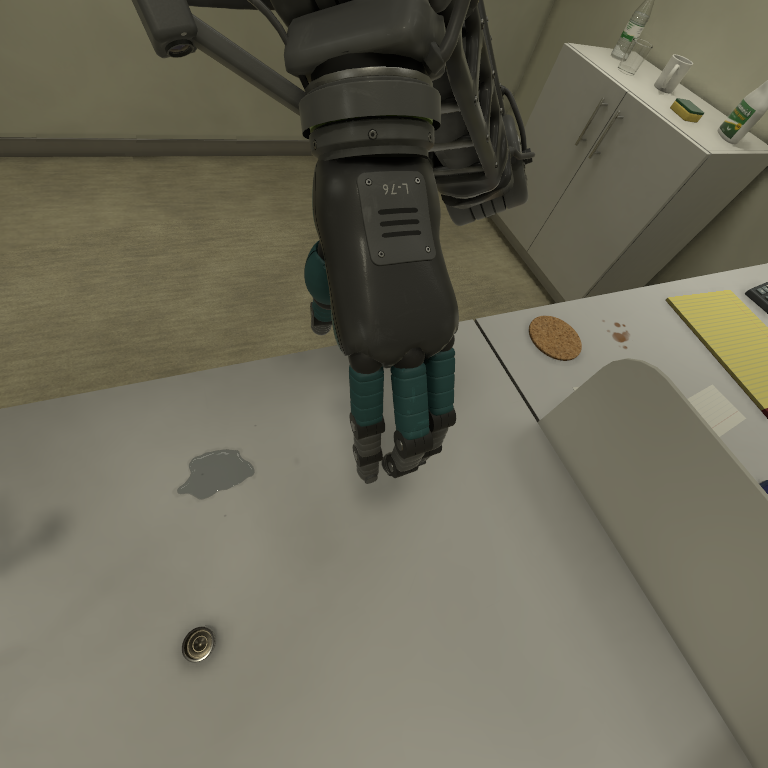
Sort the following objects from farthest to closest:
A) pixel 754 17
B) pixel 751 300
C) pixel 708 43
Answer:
pixel 708 43 > pixel 754 17 > pixel 751 300

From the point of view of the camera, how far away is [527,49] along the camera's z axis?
2.178 meters

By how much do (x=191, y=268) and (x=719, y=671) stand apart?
5.961 feet

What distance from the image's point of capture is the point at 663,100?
1434 mm

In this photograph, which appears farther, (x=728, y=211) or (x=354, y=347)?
(x=728, y=211)

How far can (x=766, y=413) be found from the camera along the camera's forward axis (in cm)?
70.5

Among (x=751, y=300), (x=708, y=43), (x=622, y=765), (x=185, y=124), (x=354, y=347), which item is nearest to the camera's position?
(x=354, y=347)

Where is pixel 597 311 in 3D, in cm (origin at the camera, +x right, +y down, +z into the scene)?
(42.1, -14.3, 77.0)

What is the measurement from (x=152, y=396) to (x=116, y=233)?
152.0 centimetres

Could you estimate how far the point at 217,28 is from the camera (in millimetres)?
1629

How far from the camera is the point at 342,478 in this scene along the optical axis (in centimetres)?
48.6

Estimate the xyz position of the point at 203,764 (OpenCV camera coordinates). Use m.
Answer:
(-0.153, 0.322, 0.331)

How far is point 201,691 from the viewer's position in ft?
1.164

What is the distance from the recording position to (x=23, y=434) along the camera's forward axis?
438 millimetres

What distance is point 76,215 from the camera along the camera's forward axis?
5.305 ft

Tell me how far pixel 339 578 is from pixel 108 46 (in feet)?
7.182

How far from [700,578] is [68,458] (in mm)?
703

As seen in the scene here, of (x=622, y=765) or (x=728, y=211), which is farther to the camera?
(x=728, y=211)

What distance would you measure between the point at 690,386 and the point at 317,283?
78.0cm

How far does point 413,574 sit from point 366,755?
0.158 m

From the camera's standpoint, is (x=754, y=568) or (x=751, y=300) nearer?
(x=754, y=568)

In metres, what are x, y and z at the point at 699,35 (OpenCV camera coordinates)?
(1.233, -1.362, 1.525)

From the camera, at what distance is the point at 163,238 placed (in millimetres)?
1648
